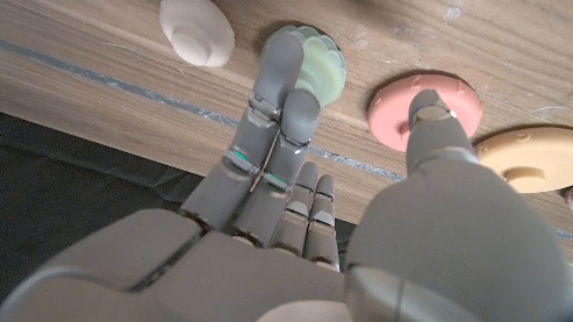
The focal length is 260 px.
(1) Depth of the point at (13, 217) minus depth of the point at (564, 181)?
(A) 16 centimeters (B) 9 centimeters (C) 47 centimeters (D) 27 centimeters
Solution: D
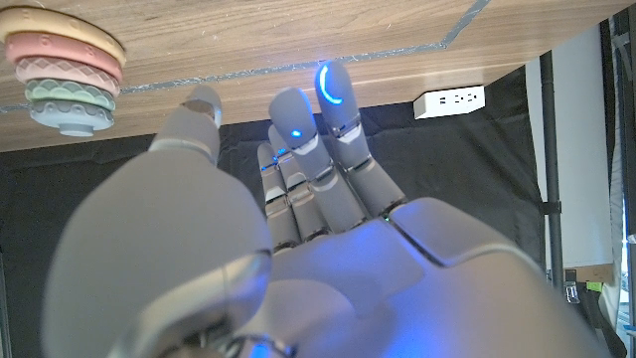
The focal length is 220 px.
(2) Depth of the strip at pixel (449, 99) minus depth of the point at (52, 33)?
(A) 20 centimeters (B) 53 centimeters (C) 12 centimeters (D) 32 centimeters
Solution: D
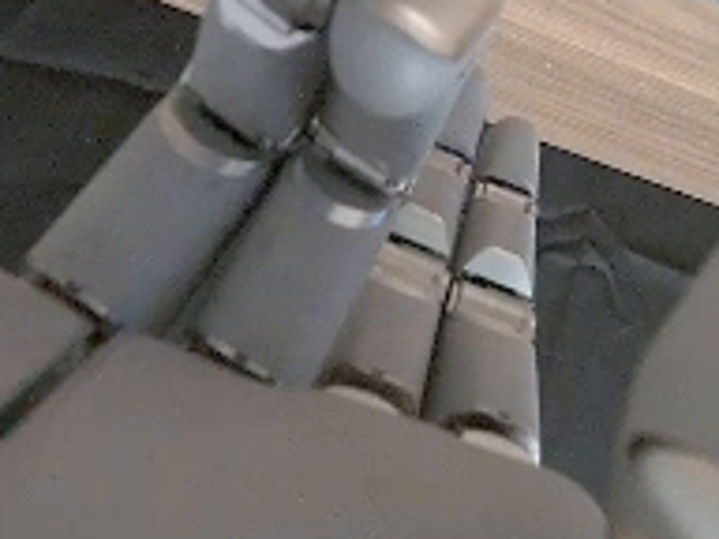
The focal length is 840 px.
(3) Depth of the point at (35, 9) minus depth of the point at (597, 54)?
(A) 13 centimeters (B) 8 centimeters (C) 5 centimeters
Solution: A
